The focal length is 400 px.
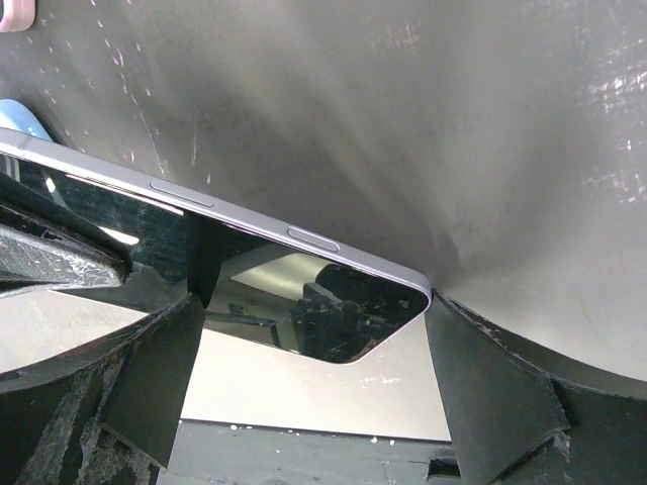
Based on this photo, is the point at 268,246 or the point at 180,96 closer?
the point at 268,246

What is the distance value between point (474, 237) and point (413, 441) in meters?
0.124

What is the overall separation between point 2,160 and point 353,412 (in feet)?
0.606

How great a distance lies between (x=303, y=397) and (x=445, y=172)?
15.0 cm

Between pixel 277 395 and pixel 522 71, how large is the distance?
0.650 ft

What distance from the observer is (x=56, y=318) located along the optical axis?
0.930 ft

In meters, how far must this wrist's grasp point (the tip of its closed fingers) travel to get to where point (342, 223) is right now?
0.031

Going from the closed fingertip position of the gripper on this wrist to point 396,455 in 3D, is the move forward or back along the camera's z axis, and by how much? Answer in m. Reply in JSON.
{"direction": "forward", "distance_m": 0.064}

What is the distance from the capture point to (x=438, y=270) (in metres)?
0.148

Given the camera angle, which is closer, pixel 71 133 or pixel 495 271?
pixel 495 271

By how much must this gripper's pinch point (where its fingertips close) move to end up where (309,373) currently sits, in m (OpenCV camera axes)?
(-0.003, 0.047, 0.058)

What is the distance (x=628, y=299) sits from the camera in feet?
0.418

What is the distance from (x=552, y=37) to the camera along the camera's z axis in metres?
0.101

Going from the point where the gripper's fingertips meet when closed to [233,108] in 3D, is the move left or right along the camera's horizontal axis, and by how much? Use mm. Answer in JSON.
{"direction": "left", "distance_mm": 30}

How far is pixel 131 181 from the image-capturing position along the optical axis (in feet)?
0.355

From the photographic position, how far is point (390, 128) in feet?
0.420

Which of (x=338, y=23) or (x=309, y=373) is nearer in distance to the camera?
(x=338, y=23)

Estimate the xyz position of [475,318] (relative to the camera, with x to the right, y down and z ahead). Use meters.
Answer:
(0.044, 0.021, 0.115)

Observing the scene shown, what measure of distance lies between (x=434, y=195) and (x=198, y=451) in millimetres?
273

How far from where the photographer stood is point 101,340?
0.096 meters

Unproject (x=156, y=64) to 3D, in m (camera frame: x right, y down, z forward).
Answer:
(-0.063, -0.068, 0.147)

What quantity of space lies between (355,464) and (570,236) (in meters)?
0.180

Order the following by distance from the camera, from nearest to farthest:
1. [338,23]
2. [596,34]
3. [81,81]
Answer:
[596,34], [338,23], [81,81]

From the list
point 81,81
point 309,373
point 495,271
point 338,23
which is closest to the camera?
point 338,23

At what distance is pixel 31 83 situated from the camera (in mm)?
176

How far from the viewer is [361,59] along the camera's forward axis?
0.121 meters

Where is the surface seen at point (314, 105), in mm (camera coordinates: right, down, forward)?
(-3, -47, 133)
